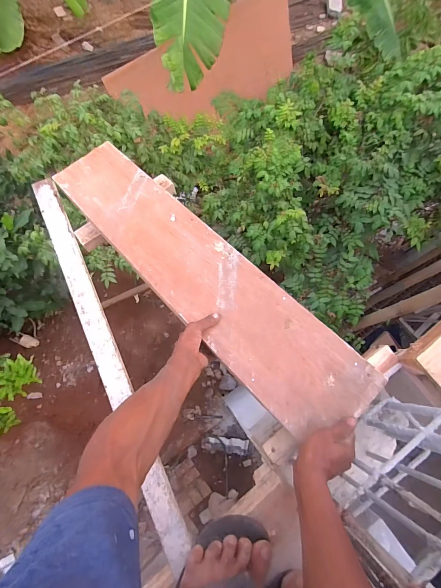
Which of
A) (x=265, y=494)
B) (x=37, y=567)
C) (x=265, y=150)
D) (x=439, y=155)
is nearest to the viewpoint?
(x=37, y=567)

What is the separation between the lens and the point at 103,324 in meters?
0.506

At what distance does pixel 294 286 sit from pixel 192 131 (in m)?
1.170

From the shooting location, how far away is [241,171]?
175.3 centimetres

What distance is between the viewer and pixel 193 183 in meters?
2.056

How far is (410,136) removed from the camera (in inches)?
63.41

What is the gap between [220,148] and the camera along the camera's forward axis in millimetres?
1908

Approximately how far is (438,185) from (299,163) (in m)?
0.779

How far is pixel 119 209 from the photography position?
2.385 feet

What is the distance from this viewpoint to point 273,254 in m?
1.620

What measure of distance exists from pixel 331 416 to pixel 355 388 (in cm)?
6.1

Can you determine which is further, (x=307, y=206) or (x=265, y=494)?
(x=307, y=206)

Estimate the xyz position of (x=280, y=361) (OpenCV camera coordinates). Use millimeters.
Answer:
(103, 117, 539)

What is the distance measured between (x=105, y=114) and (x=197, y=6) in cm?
76.3

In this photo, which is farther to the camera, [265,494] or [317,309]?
[317,309]

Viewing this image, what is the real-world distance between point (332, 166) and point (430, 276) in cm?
106.6

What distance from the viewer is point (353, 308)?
70.07 inches

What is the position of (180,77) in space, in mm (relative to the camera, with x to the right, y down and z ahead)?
(-201, -1084, 1558)

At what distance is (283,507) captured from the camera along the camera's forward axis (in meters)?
0.472

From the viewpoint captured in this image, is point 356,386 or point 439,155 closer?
point 356,386

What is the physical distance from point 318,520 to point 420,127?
188.2cm

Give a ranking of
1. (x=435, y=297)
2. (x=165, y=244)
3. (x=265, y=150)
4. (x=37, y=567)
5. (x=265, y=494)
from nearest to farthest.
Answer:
(x=37, y=567) → (x=265, y=494) → (x=165, y=244) → (x=435, y=297) → (x=265, y=150)

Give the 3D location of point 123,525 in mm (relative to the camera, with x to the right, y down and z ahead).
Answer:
(-73, 173, 233)
